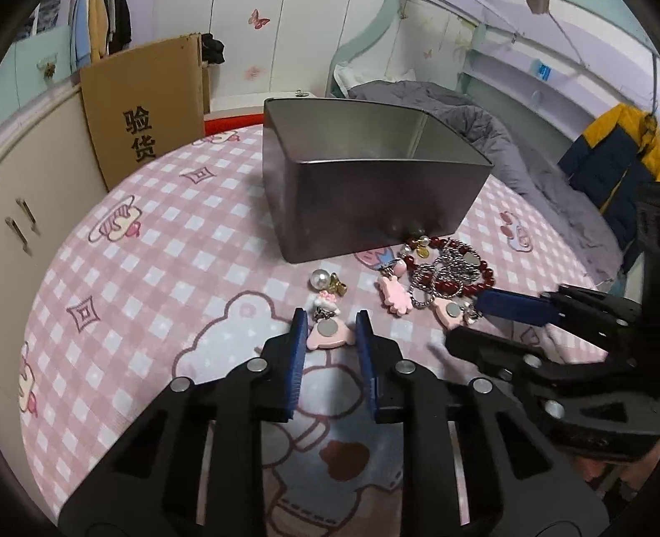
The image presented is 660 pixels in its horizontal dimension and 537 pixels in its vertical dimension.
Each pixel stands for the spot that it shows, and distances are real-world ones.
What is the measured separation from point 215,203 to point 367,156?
137 mm

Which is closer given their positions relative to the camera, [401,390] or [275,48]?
[401,390]

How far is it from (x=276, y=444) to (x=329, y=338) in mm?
58

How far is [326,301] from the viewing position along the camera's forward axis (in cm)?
13.2

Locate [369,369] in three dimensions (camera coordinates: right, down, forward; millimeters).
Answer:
(14, 35, 84)

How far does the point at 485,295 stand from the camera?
0.468 ft

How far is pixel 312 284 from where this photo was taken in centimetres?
14.0

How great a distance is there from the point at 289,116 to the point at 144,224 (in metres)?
0.131

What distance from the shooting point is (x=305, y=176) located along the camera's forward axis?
10.3 cm

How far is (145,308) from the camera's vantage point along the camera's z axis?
11.5 centimetres

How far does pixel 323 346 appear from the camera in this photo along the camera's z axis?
0.121 m

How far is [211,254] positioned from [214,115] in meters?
1.252

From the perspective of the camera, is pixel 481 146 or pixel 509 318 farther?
pixel 481 146

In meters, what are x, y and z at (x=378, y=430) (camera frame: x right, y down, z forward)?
(0.022, 0.076, 0.101)

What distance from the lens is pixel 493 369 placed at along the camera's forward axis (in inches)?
3.54

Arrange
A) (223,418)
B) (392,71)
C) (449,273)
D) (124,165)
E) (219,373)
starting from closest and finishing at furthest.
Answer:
1. (223,418)
2. (219,373)
3. (449,273)
4. (124,165)
5. (392,71)

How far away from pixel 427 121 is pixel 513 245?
14.2cm

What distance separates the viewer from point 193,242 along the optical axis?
0.147m

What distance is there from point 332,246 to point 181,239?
98mm

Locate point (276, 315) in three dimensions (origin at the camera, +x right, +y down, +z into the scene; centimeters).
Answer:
(-2.8, 2.4, 12.9)

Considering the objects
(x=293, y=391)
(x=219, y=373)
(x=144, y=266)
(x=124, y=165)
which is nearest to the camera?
(x=293, y=391)

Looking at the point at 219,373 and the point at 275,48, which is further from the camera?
the point at 275,48

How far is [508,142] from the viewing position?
72.7 cm
